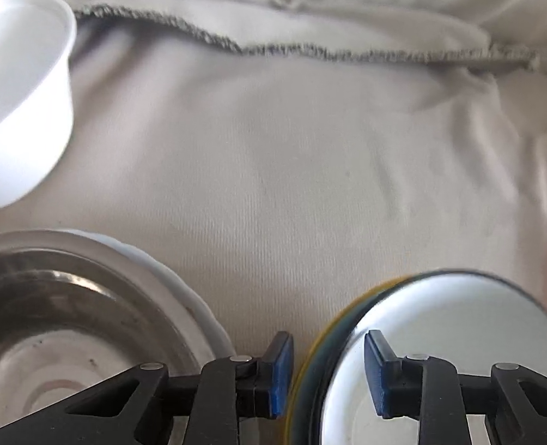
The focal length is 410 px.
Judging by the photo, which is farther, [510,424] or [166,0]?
[166,0]

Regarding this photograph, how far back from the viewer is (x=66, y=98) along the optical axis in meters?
0.218

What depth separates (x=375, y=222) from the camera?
0.878ft

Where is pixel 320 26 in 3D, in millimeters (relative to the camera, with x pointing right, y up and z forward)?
(41, 191, 365)

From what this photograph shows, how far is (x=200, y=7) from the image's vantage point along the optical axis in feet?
1.016

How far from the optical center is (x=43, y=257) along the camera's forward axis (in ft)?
0.524

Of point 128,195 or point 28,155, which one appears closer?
point 28,155

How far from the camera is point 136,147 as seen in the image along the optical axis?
0.258 meters

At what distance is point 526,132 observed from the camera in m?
0.359

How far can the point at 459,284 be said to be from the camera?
16.9 cm

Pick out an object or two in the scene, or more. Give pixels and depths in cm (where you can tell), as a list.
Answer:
- polished steel bowl [25,318]: 17.6 cm
- soft beige sofa cushion [325,154]: 28.7 cm
- white plate [194,296]
- white enamel bowl [444,350]

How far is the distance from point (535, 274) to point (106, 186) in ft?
1.049

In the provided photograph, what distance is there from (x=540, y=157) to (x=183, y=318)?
36.8 centimetres

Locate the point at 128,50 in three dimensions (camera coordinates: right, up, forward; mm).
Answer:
(-119, 137, 295)

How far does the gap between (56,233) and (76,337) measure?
56 mm

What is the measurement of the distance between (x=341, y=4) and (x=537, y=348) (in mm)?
384

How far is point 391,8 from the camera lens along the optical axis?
395mm

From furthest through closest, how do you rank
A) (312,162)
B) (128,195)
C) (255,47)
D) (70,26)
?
(255,47) > (312,162) > (128,195) > (70,26)
